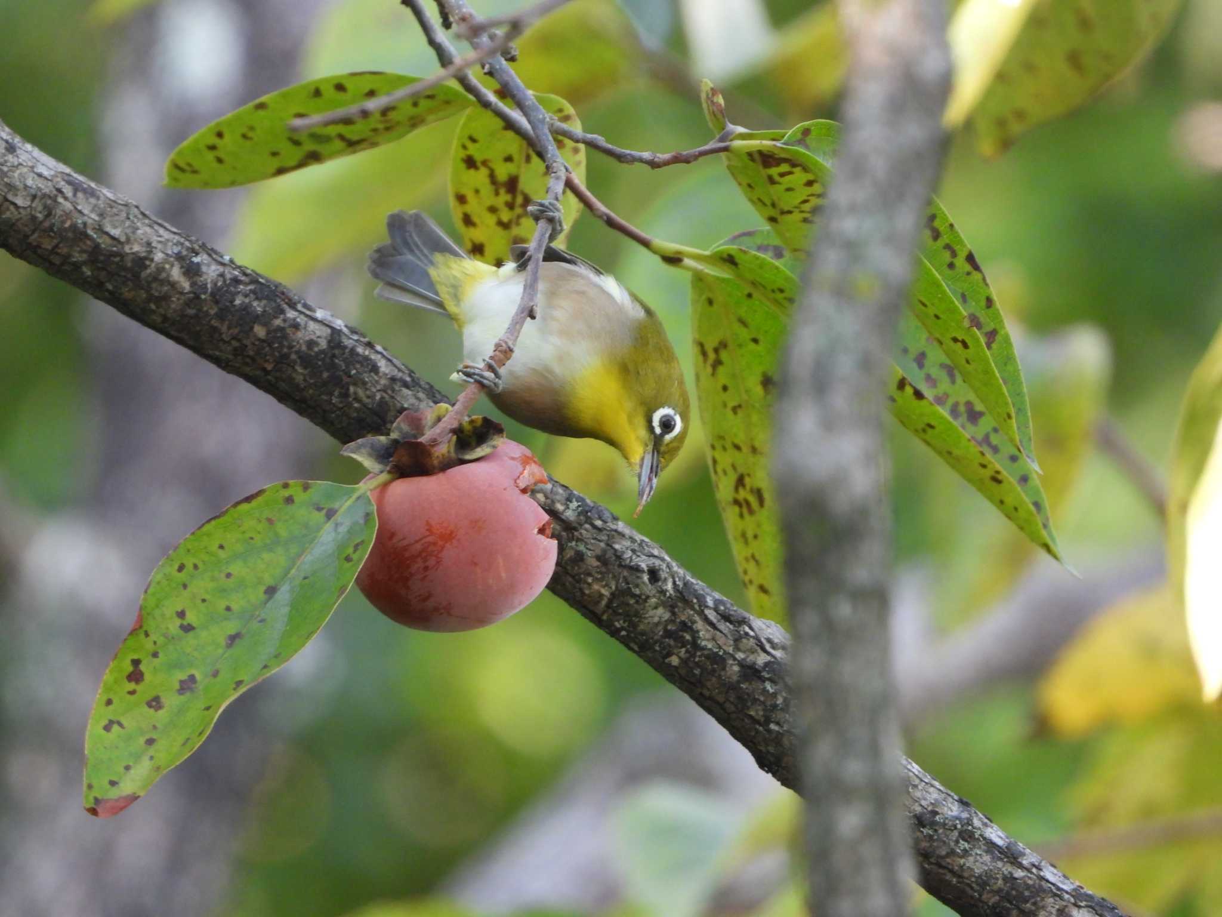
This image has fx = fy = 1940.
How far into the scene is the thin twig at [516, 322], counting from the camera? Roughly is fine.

Approx. 43 centimeters.

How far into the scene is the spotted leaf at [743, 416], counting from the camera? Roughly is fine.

Approx. 53 centimeters.

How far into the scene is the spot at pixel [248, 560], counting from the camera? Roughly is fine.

Approx. 43 centimeters.

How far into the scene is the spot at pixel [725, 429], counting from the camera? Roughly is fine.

Approx. 53 centimeters.

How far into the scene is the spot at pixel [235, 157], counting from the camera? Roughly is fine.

Approx. 50 centimeters.

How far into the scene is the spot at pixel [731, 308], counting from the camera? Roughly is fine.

Approx. 51 centimeters.

